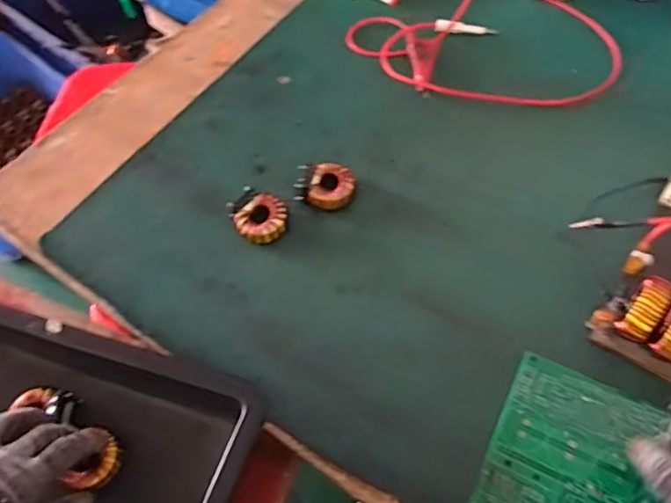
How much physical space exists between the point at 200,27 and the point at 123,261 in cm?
36.3

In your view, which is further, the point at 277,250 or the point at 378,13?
the point at 378,13

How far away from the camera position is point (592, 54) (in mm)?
686

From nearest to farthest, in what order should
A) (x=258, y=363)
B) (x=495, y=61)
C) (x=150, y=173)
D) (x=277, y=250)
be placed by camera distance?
(x=258, y=363) → (x=277, y=250) → (x=150, y=173) → (x=495, y=61)

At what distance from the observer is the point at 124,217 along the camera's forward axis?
0.573 m

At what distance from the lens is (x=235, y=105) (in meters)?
0.668

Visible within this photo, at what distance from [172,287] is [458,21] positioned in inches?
18.31

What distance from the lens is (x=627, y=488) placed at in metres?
0.419

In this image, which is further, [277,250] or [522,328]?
[277,250]

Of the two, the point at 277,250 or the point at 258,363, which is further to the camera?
the point at 277,250

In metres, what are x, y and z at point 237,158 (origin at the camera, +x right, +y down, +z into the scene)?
(-0.105, -0.099, 0.618)

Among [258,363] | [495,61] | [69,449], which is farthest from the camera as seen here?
[495,61]

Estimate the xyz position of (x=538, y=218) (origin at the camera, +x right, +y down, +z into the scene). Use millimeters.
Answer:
(196, -32, 558)

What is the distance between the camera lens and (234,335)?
50.6cm

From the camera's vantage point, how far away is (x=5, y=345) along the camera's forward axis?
52.8cm

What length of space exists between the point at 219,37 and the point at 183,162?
210 millimetres

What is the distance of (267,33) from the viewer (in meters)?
0.734

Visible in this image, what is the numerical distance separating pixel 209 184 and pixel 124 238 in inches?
3.94

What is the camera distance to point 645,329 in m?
0.437

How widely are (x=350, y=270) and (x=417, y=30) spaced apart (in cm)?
33.2

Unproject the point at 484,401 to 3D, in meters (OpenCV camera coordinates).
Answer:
(0.120, 0.121, 0.469)

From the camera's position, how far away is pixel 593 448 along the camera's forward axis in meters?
0.436

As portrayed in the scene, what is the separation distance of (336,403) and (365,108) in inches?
12.87
